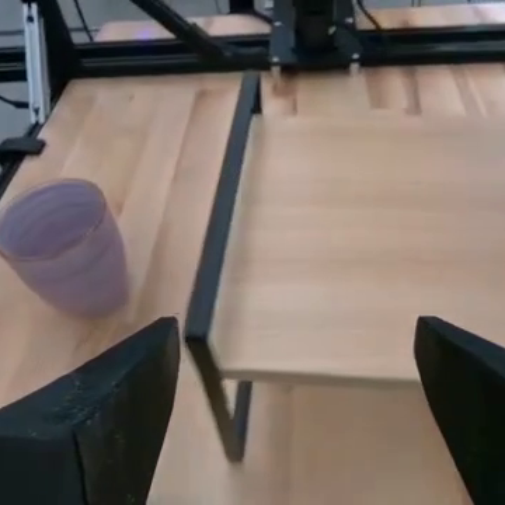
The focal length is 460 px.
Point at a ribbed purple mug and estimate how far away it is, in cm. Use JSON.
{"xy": [56, 233], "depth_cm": 39.5}
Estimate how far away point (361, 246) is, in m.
0.251
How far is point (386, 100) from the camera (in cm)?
59.1
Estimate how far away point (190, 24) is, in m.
0.624
